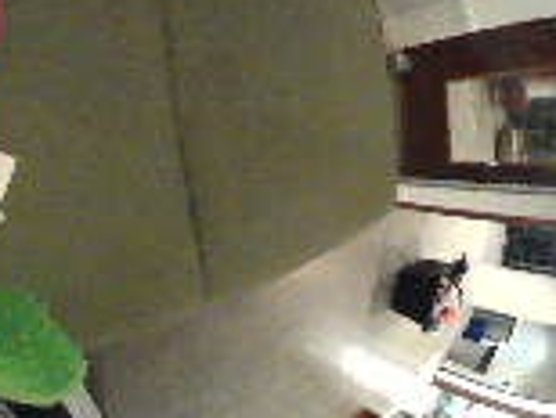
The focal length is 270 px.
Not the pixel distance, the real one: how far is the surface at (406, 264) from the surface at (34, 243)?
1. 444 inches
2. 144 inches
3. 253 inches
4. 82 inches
4
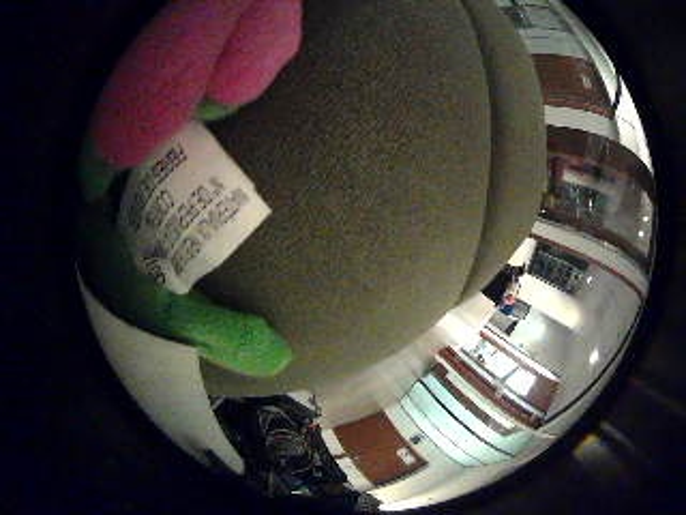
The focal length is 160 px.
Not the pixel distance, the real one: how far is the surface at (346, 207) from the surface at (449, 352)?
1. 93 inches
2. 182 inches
1
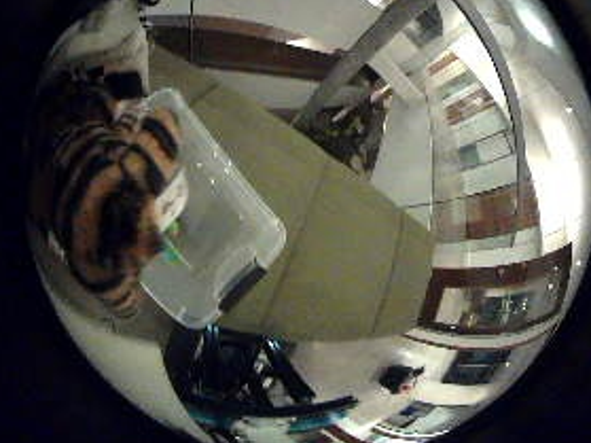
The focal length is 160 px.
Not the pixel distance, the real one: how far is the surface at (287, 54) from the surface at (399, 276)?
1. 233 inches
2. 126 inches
1
